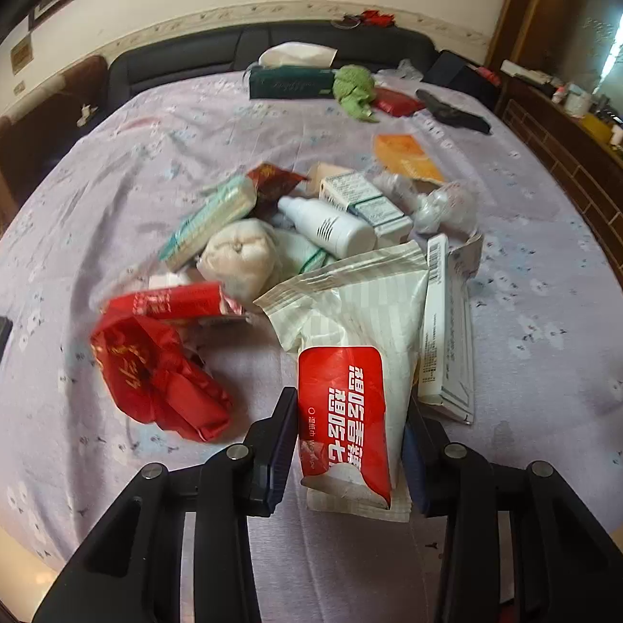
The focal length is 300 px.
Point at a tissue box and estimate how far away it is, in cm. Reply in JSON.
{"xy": [445, 381], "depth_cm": 14.1}
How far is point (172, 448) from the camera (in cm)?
13.6
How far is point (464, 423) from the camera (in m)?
0.168
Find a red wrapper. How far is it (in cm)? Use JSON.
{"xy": [152, 384], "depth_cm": 12.5}
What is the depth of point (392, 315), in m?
0.104
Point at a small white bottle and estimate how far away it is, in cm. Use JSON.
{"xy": [330, 228], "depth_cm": 18.4}
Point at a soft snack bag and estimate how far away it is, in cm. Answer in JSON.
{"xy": [349, 317], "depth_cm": 10.9}
